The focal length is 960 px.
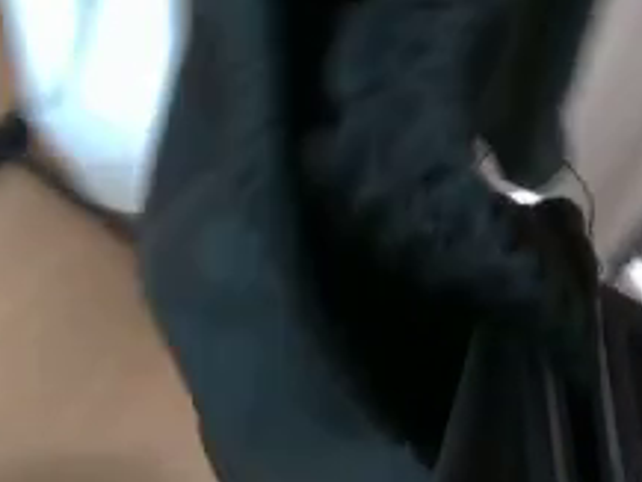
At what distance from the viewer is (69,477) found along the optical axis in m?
1.23

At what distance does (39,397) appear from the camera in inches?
49.85

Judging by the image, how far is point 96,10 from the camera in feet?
2.55

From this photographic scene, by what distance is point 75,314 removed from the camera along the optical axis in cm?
131.7

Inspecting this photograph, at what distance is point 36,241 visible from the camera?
1357mm

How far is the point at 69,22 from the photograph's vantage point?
78.8 centimetres

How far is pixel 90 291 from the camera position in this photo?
133.3 cm

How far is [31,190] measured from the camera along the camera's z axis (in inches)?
54.61

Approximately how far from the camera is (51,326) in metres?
1.31
